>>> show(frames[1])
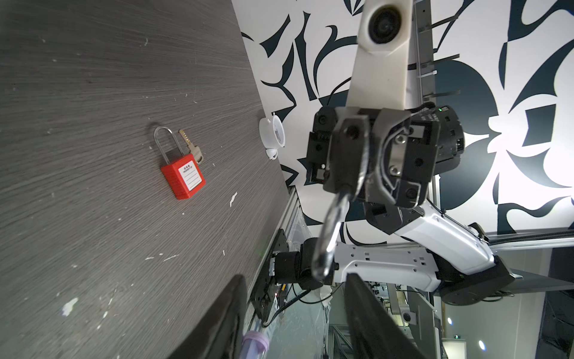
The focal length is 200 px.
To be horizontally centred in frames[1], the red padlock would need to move right.
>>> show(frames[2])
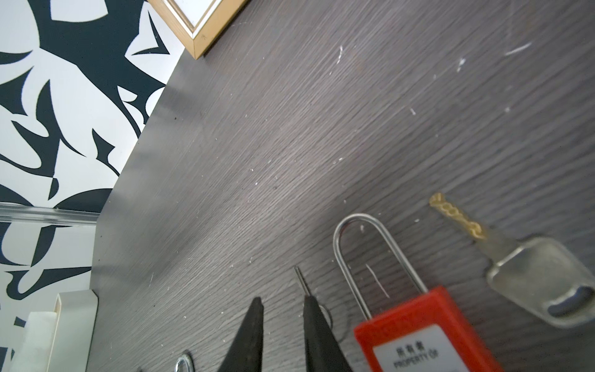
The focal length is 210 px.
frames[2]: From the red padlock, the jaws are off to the left as seen in the photo.
